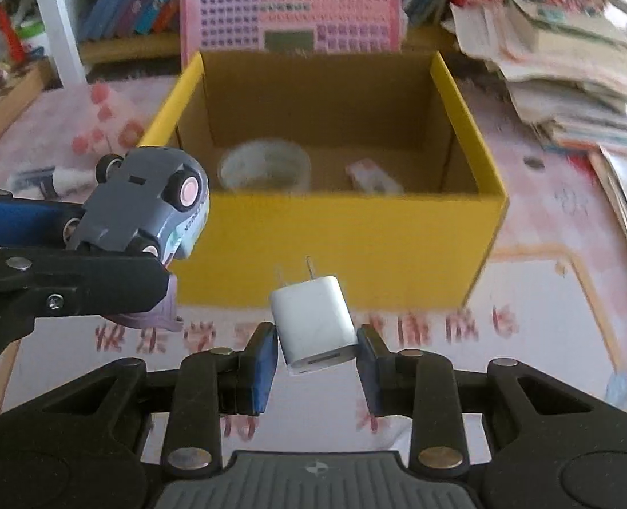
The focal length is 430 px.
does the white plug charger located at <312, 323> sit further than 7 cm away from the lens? Yes.
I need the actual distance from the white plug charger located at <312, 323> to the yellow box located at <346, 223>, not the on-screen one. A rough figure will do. They're about 12 cm apart.
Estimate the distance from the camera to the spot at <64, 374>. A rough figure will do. 28 cm, roughly.
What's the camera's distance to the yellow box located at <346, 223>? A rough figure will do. Somewhere near 25 cm.
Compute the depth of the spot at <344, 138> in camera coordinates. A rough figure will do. I'd estimate 44 cm.
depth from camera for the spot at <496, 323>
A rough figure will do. 31 cm, roughly.
